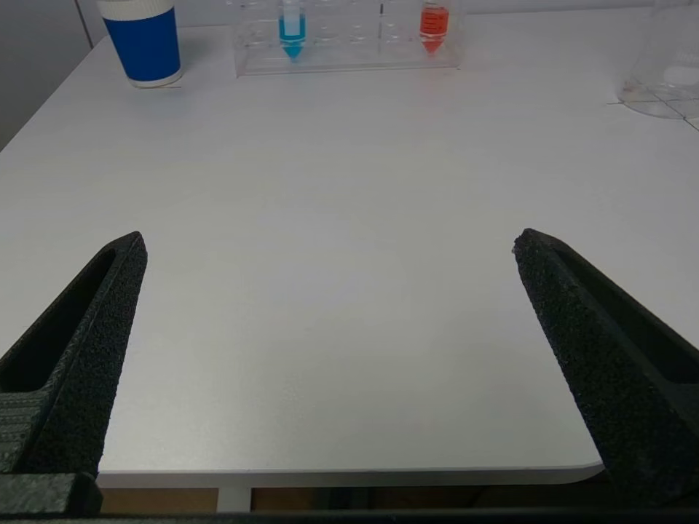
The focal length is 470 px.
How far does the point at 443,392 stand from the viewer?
237mm

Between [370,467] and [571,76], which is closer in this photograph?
[370,467]

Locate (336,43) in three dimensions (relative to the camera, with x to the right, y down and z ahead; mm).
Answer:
(-15, -235, 502)

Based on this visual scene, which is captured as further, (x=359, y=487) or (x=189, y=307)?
(x=189, y=307)

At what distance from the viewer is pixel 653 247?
0.315 meters

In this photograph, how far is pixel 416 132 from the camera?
0.412 m

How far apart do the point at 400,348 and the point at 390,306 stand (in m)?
0.029

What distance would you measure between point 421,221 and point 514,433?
0.151 metres

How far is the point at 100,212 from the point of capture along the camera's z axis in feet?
1.081

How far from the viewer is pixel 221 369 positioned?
24.1 cm

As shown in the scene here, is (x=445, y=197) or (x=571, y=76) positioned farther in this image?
(x=571, y=76)

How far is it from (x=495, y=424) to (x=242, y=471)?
0.388 feet

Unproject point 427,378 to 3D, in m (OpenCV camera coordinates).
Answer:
(0.038, 0.058, 0.243)

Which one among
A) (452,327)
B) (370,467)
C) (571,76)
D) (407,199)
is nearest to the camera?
(370,467)

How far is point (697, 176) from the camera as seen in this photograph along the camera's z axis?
37.2cm

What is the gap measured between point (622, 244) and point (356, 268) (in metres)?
0.171

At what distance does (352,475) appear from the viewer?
0.691ft

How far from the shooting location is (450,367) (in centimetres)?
24.7

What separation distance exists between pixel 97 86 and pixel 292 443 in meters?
0.449

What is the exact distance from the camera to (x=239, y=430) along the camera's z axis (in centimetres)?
21.9

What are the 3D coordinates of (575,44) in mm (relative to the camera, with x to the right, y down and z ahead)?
(254, -248, 557)

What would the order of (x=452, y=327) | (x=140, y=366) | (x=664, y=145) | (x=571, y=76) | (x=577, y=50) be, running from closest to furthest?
1. (x=140, y=366)
2. (x=452, y=327)
3. (x=664, y=145)
4. (x=571, y=76)
5. (x=577, y=50)

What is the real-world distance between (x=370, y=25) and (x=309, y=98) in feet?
0.470
